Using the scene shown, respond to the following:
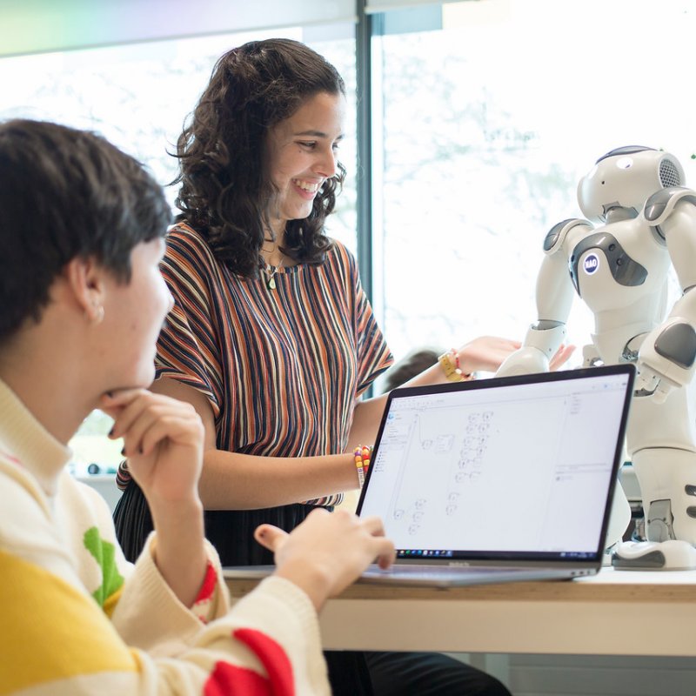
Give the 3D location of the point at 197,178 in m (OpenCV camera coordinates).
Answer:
(-0.24, -0.27, 1.45)

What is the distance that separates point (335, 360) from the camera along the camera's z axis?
1441 mm

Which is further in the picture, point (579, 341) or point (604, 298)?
point (579, 341)

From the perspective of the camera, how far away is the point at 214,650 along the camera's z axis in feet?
2.18

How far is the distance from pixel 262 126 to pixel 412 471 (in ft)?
2.14

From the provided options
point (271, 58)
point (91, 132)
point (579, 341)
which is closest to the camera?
point (91, 132)

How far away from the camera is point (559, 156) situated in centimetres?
306

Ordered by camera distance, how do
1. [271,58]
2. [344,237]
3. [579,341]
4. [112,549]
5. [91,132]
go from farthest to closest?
[344,237] > [579,341] > [271,58] > [112,549] > [91,132]

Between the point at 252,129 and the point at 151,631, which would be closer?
the point at 151,631

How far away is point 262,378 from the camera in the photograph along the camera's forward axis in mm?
1328

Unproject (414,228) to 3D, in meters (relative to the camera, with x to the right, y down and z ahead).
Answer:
(0.23, -0.42, 3.22)

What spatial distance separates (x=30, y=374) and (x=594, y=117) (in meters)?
2.64

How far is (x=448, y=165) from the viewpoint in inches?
126

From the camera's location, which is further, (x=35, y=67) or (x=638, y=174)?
(x=35, y=67)

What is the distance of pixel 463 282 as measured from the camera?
312cm

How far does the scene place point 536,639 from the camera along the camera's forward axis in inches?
33.4

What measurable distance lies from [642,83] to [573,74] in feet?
0.74

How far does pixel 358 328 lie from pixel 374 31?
2.09 metres

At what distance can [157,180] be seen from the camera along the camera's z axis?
0.82 meters

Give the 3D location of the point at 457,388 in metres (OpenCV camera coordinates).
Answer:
(0.13, 0.05, 1.10)

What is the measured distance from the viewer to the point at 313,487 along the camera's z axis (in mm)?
1261

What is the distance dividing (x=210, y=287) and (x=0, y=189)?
2.08 ft

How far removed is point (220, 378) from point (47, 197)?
2.09 ft
